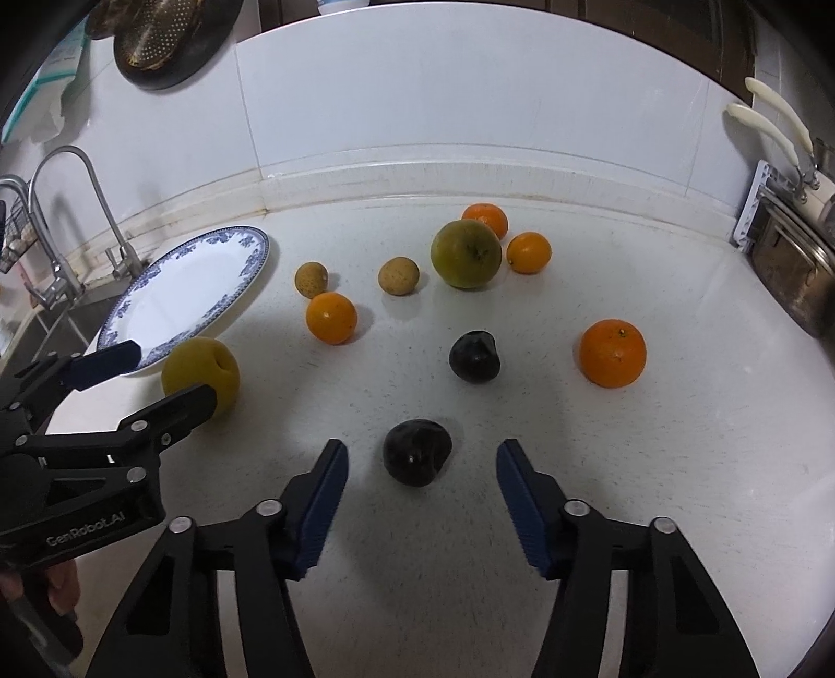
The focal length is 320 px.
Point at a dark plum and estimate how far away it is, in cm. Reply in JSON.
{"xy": [417, 453], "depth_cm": 12.7}
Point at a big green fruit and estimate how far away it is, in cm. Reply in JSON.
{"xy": [466, 253], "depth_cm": 19.8}
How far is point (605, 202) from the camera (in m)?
0.324
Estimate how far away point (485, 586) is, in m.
0.108
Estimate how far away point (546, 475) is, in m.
0.088
